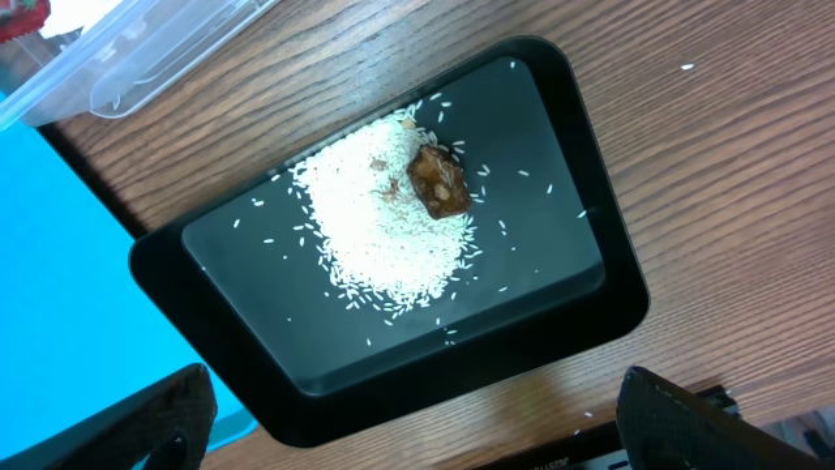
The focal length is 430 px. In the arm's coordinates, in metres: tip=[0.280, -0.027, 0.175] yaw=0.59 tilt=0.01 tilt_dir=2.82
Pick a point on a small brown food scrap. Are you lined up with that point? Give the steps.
Small brown food scrap: pixel (436, 174)
Going straight down, the gripper lands at: (417, 180)
Gap right in the picture ≈ 0.011 m
Gap up in the picture ≈ 0.004 m
Picture right, in the arm's axes = (cos(yaw), sin(yaw)) = (cos(0.59), sin(0.59)) = (0.831, 0.556)
Picture up, in the arm's axes = (-sin(yaw), cos(yaw)) = (-0.556, 0.831)
Move = gap right × picture right + gap up × picture up = 0.011 × (0.831, 0.556) + 0.004 × (-0.556, 0.831) = (0.007, 0.009) m
New position = tip + move = (0.280, -0.027) + (0.007, 0.009) = (0.287, -0.018) m
Distance to move = √(0.007² + 0.009²) = 0.011 m
Lined up (within 0.02 m)? 0.011 < 0.02, so yes
